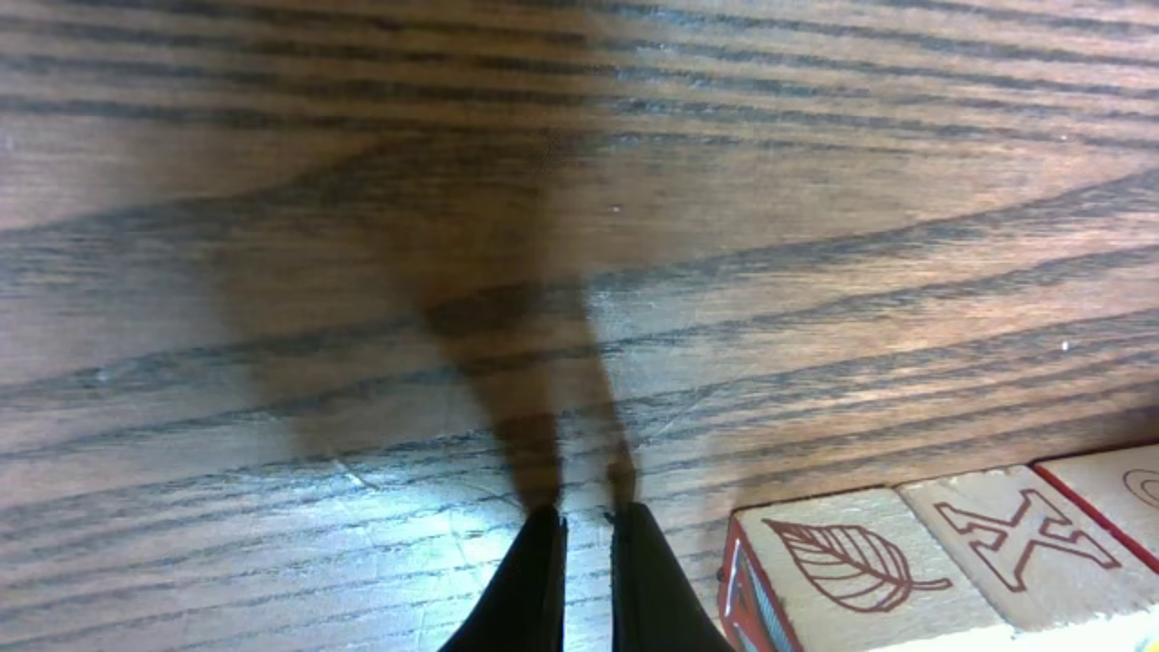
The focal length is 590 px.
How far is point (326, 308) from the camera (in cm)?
7.2
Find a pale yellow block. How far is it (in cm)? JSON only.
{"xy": [1063, 582], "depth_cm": 8.9}
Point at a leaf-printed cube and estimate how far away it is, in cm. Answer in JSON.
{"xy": [842, 582], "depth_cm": 9.0}
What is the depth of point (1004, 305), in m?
0.090
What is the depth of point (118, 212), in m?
0.062
